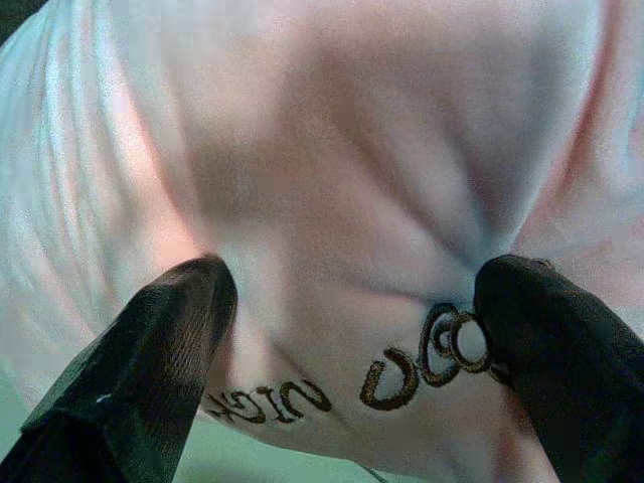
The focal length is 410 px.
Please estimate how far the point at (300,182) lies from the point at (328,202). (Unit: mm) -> Just about 7 mm.
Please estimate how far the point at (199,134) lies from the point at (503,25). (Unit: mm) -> Just about 62 mm.
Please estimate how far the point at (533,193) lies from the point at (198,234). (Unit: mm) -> Just about 77 mm.
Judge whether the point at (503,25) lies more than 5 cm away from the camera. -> yep
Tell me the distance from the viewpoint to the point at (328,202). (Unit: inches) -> Estimated at 3 in.
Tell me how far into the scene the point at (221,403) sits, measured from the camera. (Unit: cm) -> 12 cm.
